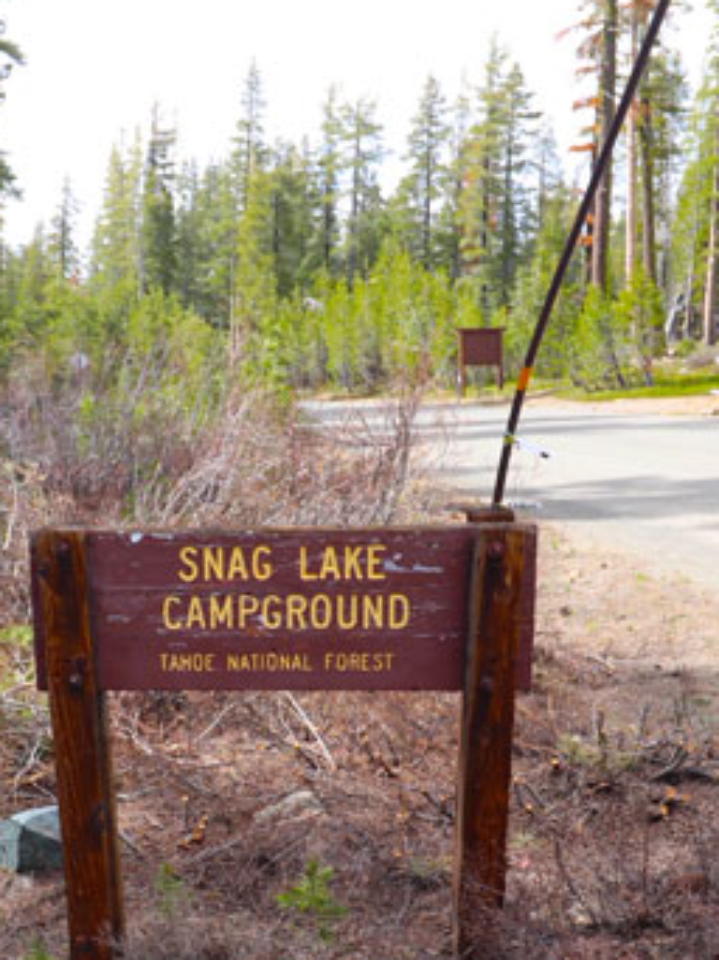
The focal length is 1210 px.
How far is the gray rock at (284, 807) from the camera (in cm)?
435.9
